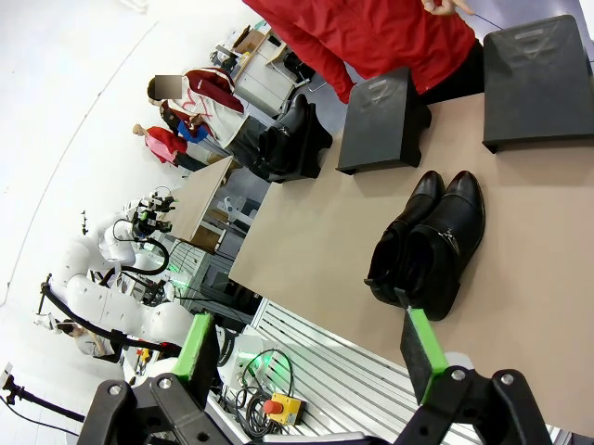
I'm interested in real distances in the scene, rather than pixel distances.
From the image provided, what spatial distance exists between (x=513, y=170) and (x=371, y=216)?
33.8cm

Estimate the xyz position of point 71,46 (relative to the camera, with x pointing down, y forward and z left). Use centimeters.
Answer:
(-272.3, 366.5, 336.3)

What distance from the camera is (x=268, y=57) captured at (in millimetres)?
4485

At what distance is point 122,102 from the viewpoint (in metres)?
4.225

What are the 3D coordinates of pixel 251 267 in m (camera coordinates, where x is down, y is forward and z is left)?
(0.127, 1.107, 0.155)

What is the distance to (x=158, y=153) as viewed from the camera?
437.7 cm

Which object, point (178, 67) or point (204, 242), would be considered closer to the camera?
point (204, 242)

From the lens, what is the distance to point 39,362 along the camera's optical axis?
280.3cm

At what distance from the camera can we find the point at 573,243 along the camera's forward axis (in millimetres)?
361

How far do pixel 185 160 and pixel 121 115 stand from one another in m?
1.225

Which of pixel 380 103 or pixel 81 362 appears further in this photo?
pixel 81 362

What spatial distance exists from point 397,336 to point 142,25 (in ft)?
18.389

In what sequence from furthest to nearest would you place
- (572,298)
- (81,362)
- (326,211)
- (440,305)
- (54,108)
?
(54,108) → (81,362) → (326,211) → (440,305) → (572,298)

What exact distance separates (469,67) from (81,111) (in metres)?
4.911

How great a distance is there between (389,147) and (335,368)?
1.792 feet

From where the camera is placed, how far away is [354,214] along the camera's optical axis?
0.807m

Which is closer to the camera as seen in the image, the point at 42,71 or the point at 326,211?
the point at 326,211

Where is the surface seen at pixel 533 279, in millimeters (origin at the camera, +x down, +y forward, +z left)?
(72, 395, -337)

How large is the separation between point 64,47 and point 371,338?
5.517 meters

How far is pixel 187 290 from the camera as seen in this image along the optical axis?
191.2cm

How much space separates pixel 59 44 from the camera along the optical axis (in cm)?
354.7

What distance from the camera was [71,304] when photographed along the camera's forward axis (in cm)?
73.7

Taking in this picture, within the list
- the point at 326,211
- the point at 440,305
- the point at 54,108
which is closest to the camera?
the point at 440,305
